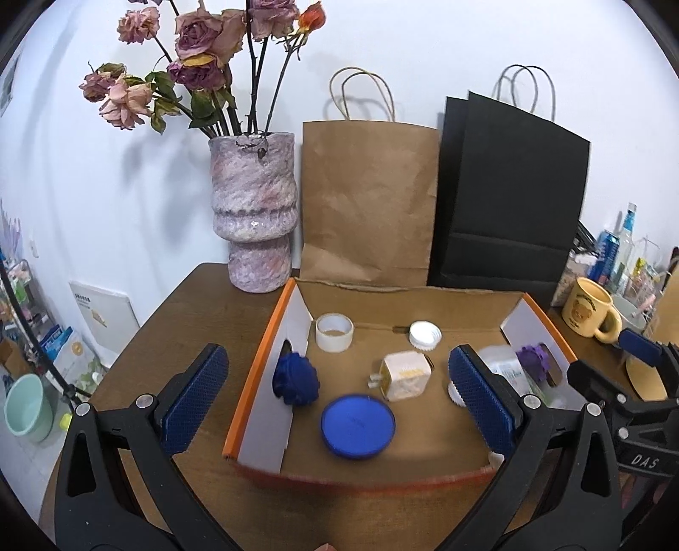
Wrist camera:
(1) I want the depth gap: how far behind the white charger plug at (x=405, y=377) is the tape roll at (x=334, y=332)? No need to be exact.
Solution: Roughly 3 inches
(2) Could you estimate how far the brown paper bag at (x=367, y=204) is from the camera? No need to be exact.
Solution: Roughly 14 inches
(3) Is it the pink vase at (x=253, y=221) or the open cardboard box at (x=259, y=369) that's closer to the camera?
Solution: The open cardboard box
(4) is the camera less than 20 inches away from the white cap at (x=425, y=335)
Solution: Yes
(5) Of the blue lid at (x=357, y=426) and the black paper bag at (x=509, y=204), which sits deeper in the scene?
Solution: The black paper bag
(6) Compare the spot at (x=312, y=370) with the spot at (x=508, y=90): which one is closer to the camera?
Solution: The spot at (x=312, y=370)
